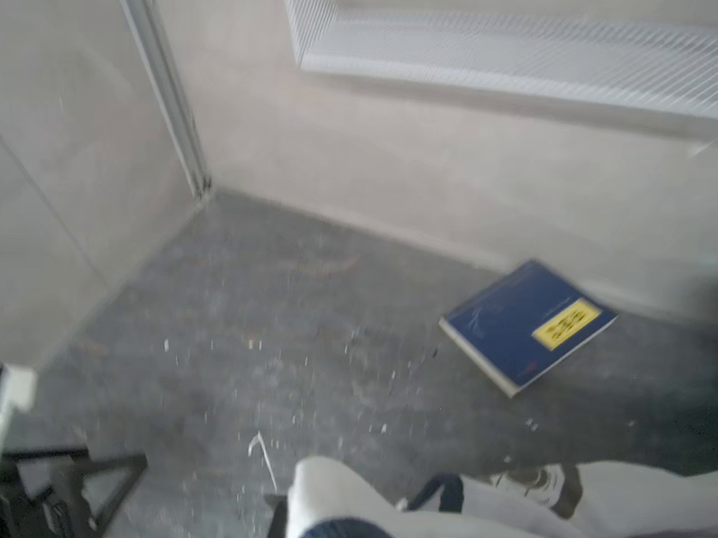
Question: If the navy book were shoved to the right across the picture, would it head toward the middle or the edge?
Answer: The edge.

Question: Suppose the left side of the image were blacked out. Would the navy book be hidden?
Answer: No.

